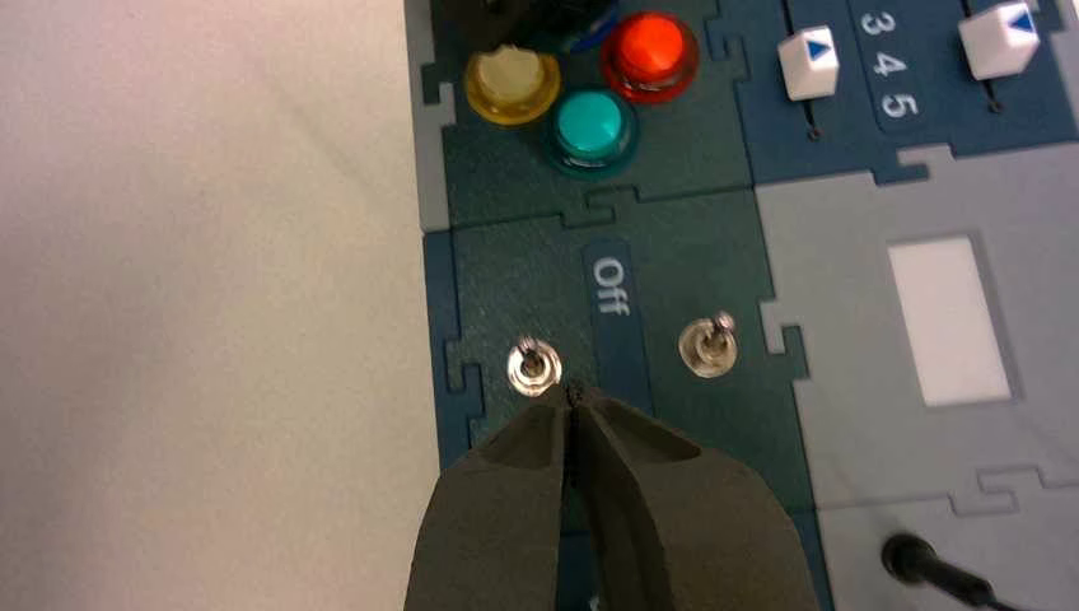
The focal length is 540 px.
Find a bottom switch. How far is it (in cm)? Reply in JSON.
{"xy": [532, 367], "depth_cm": 17.1}
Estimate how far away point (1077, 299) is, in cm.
16.0
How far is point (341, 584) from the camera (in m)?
0.25
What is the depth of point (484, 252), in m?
0.18
